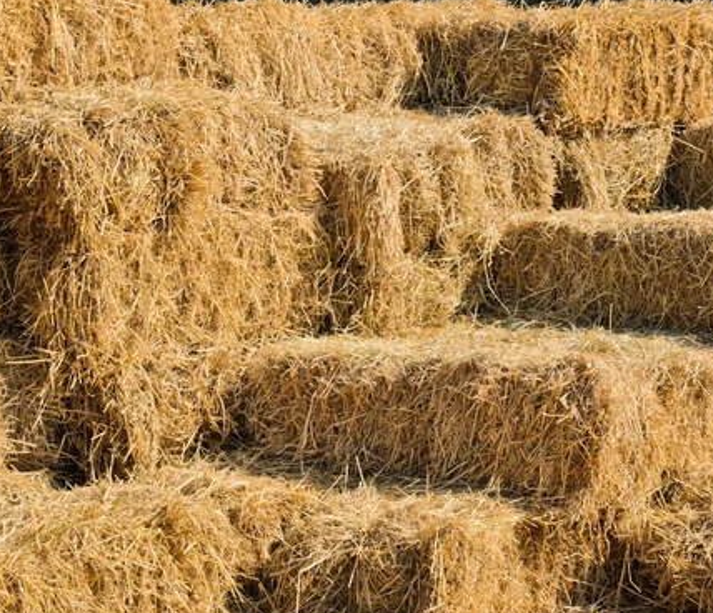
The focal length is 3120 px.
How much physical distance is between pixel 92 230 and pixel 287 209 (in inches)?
70.3

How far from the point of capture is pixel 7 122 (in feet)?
38.1

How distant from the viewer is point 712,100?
17.3 m

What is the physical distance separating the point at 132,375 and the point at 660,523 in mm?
2075

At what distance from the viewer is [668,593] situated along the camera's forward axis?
1147 cm

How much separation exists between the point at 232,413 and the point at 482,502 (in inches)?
70.3

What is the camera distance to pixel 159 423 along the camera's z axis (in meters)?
12.1

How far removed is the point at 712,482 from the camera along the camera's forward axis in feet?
39.8

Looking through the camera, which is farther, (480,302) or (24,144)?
(480,302)

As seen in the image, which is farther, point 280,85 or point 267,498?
point 280,85

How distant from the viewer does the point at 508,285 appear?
14.5 m

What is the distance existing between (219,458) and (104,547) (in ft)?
7.10

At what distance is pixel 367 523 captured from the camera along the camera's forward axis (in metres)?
10.7

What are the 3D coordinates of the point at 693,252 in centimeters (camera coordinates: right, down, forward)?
(145, -23, 1343)

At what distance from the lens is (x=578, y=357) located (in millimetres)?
11358

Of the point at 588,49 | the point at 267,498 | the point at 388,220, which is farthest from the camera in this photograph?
the point at 588,49

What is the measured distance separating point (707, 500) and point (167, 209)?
2354 mm

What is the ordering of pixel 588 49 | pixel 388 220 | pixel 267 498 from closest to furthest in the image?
pixel 267 498 < pixel 388 220 < pixel 588 49

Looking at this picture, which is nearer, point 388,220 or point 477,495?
point 477,495

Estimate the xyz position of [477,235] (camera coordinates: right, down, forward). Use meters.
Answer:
(0.55, -0.32, 14.25)

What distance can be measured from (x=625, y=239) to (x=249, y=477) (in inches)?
116

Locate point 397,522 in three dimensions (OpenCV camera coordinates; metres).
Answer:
(0.14, 0.74, 10.65)

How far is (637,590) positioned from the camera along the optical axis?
11.7 metres
